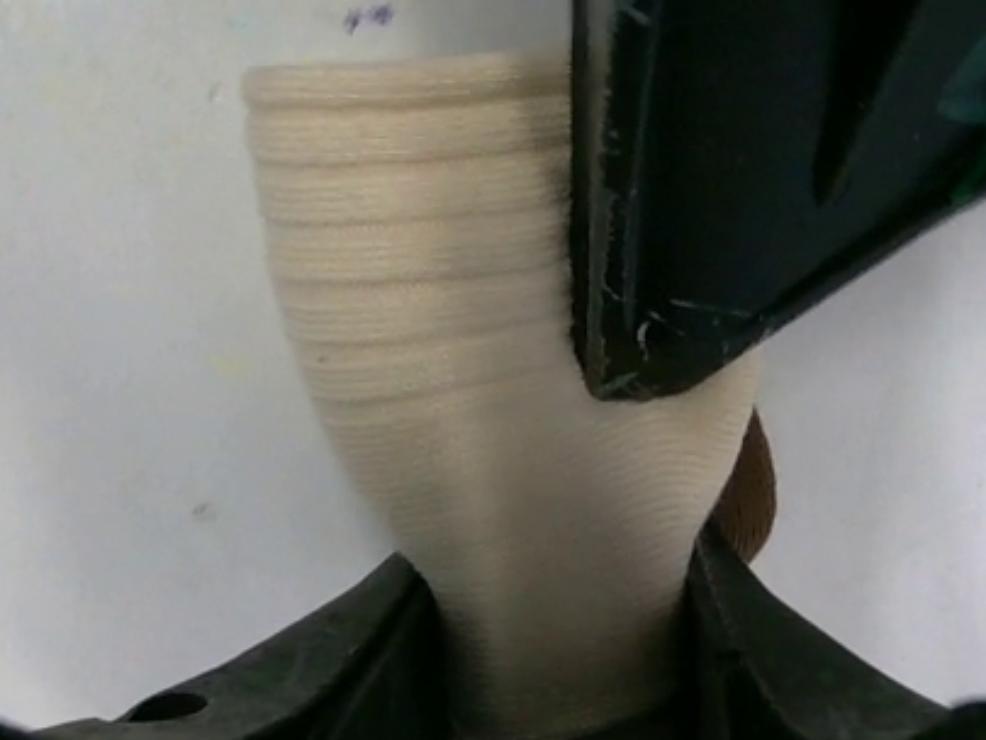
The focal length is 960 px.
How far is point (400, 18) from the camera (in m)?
0.125
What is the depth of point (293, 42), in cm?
12.3
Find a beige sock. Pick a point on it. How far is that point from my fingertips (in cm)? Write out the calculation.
Where the fingertips would meet: at (572, 530), depth ≈ 14.9 cm
Beige sock: at (441, 247), depth ≈ 9.7 cm
Ahead = object depth - fingertip depth = 9.7 - 14.9 = -5.2 cm
Right of the fingertips ≈ -1.1 cm
Down from the fingertips ≈ -3.5 cm
Total distance = √(ahead² + right² + down²) = √((-5.2)² + (-1.1)² + (-3.5)²) = 6.4 cm
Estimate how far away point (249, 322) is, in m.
0.134
